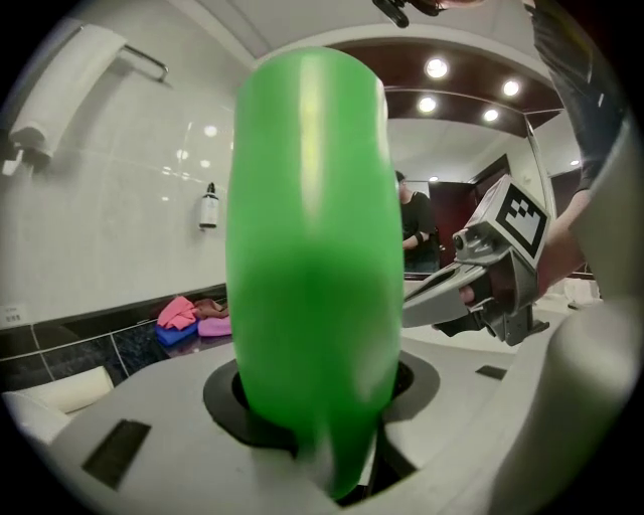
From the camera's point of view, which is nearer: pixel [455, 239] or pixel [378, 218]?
pixel [378, 218]

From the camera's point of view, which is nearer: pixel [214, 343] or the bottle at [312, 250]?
bottle at [312, 250]

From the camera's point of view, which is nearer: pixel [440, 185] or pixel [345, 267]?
pixel [345, 267]

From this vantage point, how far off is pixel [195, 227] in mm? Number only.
456

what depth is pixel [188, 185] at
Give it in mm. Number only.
412

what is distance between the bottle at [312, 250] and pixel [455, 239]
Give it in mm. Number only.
198

